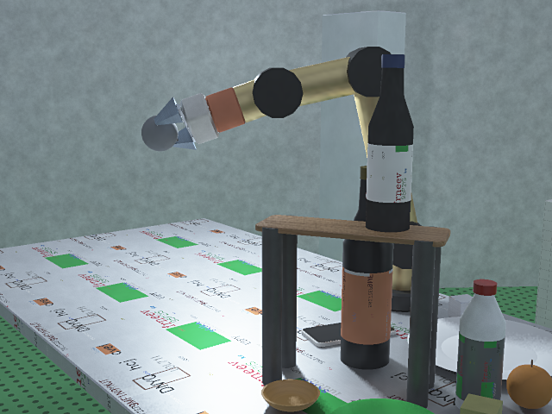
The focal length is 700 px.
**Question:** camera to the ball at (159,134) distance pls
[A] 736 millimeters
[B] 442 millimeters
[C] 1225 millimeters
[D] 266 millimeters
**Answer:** C

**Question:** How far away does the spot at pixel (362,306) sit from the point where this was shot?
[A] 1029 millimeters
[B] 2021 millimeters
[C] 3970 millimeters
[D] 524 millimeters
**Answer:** A

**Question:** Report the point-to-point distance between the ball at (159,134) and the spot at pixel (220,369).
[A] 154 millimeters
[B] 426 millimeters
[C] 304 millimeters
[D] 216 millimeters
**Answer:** B

